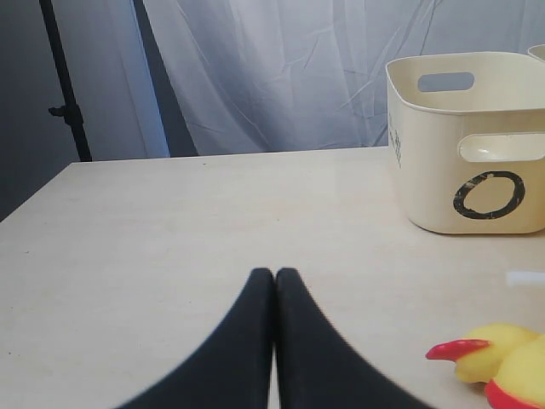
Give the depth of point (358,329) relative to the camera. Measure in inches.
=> 14.0 inches
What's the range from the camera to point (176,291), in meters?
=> 0.419 meters
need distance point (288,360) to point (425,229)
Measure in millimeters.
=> 431 millimeters
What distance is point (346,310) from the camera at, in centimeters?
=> 37.6 centimeters
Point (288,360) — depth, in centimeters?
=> 7.5 centimeters
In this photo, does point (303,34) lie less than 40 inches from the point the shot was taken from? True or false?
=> true
